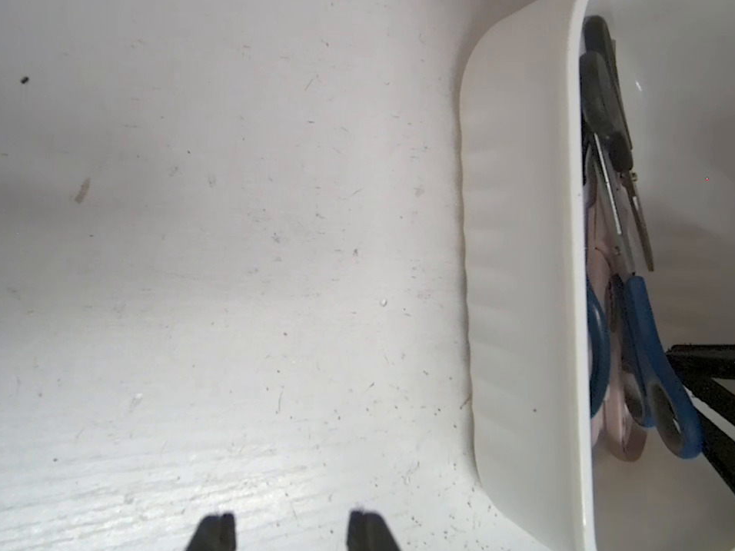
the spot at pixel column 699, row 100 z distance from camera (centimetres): 28.7
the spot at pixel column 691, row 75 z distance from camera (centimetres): 28.2
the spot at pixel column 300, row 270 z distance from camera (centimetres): 20.1
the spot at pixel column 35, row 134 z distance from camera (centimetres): 14.4
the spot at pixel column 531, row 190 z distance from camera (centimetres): 20.1
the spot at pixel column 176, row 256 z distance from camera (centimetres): 17.2
